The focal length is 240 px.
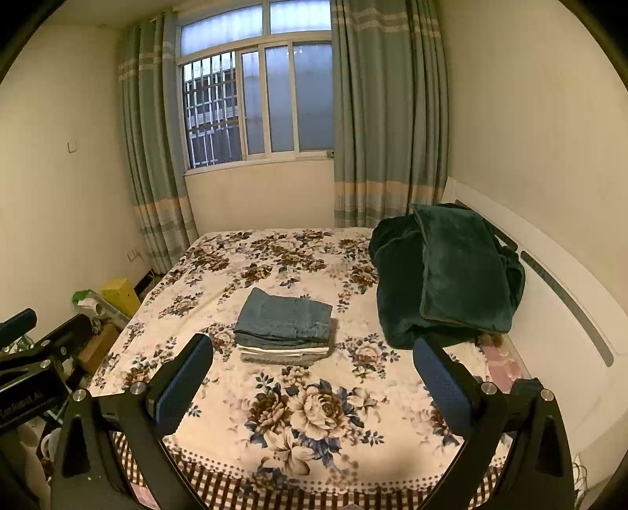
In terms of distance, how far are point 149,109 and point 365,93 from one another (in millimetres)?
1712

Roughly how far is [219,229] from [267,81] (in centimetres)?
133.9

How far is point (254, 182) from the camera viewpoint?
5.742 feet

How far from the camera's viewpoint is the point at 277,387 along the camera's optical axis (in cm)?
70.1

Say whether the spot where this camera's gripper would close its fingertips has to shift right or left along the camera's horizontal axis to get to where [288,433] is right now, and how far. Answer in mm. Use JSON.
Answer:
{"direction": "left", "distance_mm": 80}

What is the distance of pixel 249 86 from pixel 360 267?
167.9 centimetres

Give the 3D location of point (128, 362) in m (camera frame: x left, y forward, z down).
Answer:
(0.797, 0.720, 0.414)

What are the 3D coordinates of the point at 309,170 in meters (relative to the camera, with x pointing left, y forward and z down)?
(0.046, 1.693, -0.720)

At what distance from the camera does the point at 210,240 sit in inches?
65.09

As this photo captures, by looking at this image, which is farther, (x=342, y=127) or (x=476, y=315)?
(x=342, y=127)

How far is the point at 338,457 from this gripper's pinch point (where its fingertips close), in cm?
62.0

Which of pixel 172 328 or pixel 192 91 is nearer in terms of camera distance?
pixel 172 328

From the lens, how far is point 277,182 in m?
1.745

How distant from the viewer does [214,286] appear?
3.829 ft

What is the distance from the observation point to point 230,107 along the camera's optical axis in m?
1.580

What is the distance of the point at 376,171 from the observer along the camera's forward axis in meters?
1.595

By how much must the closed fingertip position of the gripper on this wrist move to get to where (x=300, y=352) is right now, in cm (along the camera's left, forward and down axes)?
(4.9, 61.0, 24.5)

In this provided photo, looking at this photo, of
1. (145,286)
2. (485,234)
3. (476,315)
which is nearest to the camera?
(476,315)

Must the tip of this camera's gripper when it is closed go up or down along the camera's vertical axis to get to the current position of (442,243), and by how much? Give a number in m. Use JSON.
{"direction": "up", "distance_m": 0.124}

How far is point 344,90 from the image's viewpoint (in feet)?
4.213

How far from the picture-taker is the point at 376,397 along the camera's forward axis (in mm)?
659

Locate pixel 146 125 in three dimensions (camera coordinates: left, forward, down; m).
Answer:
(1.385, 1.324, -1.156)

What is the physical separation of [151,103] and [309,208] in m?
1.666

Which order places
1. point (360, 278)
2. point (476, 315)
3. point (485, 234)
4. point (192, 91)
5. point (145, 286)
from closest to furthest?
point (476, 315) < point (485, 234) < point (360, 278) < point (192, 91) < point (145, 286)

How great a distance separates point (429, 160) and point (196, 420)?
1.986m

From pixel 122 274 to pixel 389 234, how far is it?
7.171 feet
